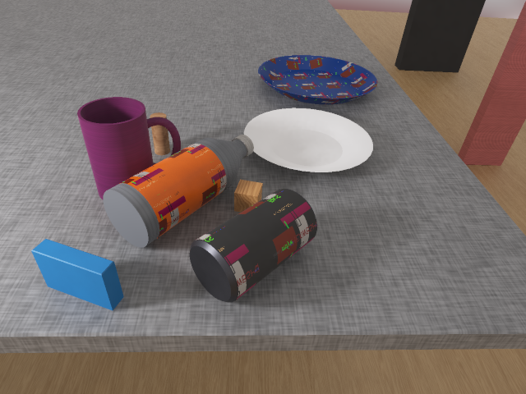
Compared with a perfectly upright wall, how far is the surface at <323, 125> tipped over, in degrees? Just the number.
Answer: 66
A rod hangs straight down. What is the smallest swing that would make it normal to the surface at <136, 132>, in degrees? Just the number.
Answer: 90
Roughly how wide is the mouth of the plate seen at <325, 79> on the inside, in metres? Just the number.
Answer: 0.24
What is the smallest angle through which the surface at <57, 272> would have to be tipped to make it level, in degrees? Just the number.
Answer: 90
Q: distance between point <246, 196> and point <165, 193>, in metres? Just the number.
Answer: 0.10
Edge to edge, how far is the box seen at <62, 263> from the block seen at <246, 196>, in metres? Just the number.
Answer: 0.16
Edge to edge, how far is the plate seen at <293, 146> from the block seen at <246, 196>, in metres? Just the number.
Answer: 0.06
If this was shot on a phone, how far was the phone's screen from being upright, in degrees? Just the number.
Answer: 38
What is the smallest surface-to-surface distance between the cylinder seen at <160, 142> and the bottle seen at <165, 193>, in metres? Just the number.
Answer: 0.07
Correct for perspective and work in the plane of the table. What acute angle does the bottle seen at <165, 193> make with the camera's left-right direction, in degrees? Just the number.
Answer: 54
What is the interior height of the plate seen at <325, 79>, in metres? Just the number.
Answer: 0.02
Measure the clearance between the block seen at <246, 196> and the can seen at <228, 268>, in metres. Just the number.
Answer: 0.02
